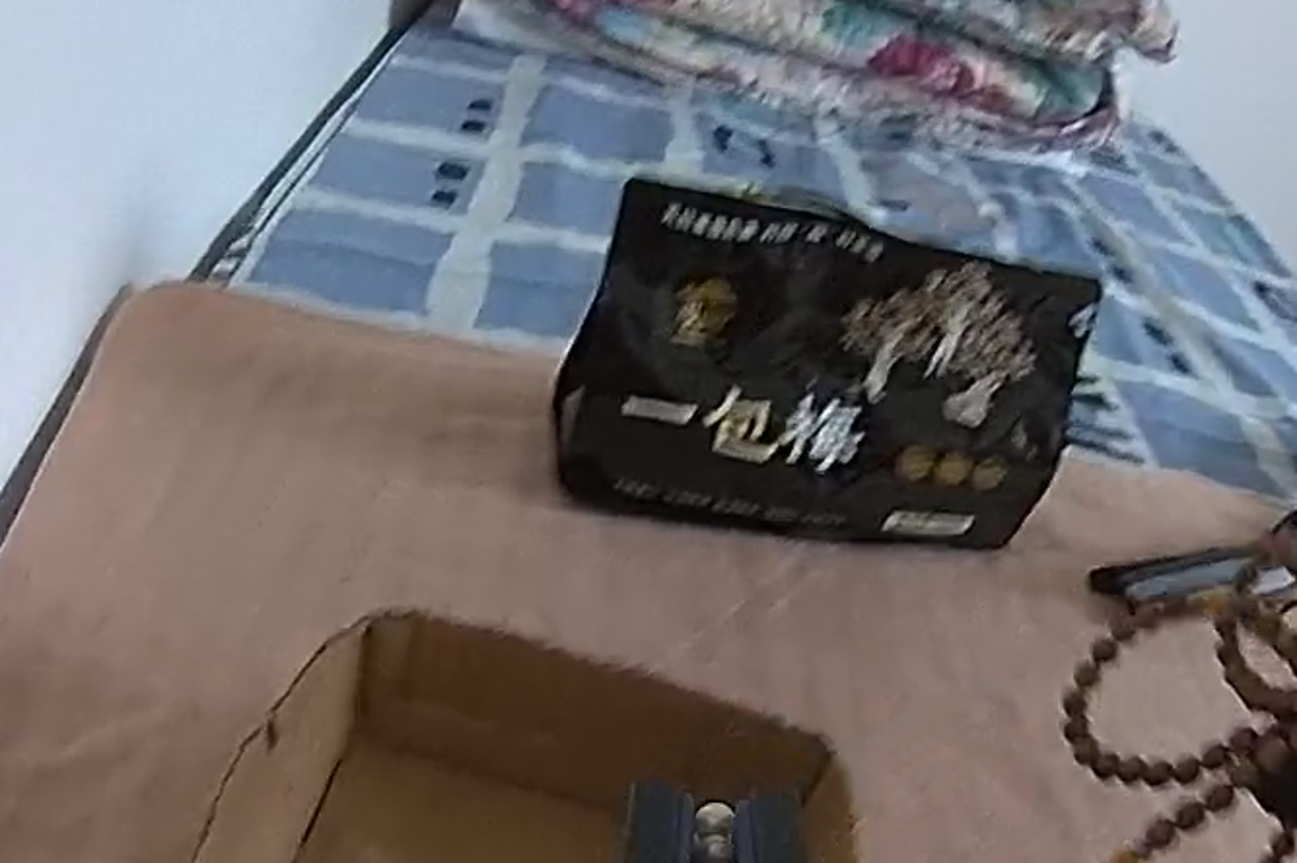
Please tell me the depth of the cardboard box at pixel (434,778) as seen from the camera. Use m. 0.388 m
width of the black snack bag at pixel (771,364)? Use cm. 14.4 cm
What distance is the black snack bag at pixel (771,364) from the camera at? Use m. 0.515 m
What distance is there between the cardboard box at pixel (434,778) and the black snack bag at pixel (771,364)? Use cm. 23.2 cm
